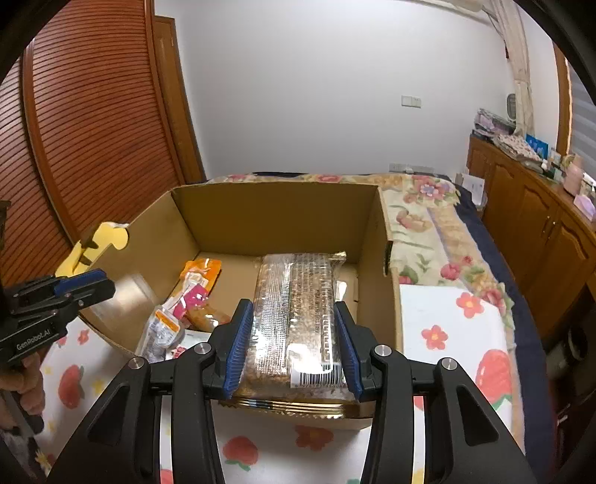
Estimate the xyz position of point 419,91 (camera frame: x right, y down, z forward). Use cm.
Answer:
(101.4, -123.3, 130.4)

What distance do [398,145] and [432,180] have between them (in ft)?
2.606

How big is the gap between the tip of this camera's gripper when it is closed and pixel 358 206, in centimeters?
18.1

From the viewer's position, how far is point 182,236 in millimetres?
342

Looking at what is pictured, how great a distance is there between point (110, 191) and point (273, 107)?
1.484 meters

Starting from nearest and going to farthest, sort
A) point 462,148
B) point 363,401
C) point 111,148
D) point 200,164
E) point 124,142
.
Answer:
point 363,401 → point 111,148 → point 124,142 → point 462,148 → point 200,164

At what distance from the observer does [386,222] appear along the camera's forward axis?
18.9 centimetres

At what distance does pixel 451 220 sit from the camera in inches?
32.06

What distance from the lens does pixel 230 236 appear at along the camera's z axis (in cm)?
34.6

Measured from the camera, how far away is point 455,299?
0.246 meters

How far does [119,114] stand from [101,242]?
575 mm

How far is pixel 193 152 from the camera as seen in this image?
6.349 feet

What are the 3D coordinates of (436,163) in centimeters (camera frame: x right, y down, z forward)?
(128.5, -74.0, 165.3)

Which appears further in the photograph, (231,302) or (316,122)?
(316,122)

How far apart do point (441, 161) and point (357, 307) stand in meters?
2.028

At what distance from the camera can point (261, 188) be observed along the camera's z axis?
0.285 metres

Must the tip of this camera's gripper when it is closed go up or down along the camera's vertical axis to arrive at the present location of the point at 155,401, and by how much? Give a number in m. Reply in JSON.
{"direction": "down", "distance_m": 0.020}

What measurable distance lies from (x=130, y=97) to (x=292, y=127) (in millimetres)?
1370

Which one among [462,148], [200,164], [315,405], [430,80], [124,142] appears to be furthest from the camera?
[200,164]

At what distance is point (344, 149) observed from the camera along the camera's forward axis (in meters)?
1.806

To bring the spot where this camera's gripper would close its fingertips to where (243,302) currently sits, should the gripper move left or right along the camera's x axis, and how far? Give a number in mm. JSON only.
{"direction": "left", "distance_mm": 25}

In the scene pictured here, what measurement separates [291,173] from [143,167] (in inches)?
32.93

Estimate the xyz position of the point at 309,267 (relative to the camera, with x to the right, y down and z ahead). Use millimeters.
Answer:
(10, 11, 126)

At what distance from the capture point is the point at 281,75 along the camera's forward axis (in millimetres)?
1480

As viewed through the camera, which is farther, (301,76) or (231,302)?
(301,76)

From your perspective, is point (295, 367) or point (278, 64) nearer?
point (295, 367)

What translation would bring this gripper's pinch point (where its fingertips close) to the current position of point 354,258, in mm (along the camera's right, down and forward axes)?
(88, -19, 187)
